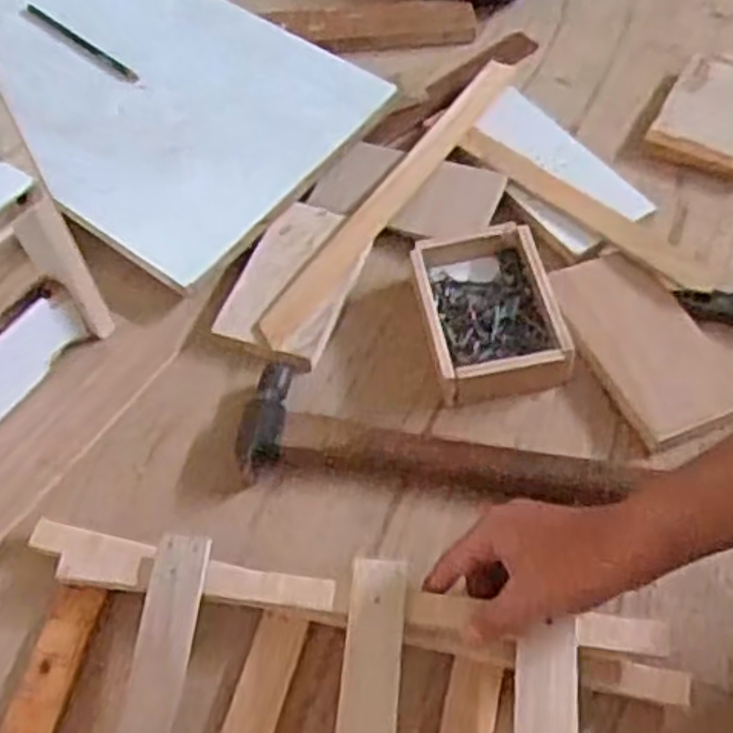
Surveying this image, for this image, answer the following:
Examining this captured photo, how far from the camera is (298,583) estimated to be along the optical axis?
590 mm

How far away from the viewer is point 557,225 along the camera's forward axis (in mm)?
747

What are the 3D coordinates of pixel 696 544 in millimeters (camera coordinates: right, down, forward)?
(171, 92, 493)

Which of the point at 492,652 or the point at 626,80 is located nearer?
the point at 492,652

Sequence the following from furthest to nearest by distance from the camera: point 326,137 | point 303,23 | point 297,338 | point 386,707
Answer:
1. point 303,23
2. point 326,137
3. point 297,338
4. point 386,707

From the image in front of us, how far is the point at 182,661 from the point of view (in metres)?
0.585

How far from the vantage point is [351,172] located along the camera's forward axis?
2.647 ft

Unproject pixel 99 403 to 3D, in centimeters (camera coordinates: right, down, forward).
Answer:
(-20.8, 2.8, 72.0)

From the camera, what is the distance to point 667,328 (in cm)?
70.7

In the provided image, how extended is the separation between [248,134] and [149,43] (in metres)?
0.141

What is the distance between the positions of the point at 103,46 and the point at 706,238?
591 mm

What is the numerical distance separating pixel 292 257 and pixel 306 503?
0.696ft

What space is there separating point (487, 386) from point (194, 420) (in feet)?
0.737

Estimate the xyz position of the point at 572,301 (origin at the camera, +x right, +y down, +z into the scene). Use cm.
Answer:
(15.8, -5.0, 71.7)

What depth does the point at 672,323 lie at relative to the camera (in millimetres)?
708

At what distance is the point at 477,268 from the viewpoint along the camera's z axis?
730 millimetres

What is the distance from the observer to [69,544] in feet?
2.055

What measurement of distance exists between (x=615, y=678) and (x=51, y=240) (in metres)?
0.471

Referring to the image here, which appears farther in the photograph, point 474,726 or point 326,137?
point 326,137

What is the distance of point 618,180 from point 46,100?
546 millimetres

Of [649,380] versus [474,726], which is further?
[649,380]

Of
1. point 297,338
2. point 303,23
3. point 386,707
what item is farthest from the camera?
point 303,23

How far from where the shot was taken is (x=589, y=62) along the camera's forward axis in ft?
2.873
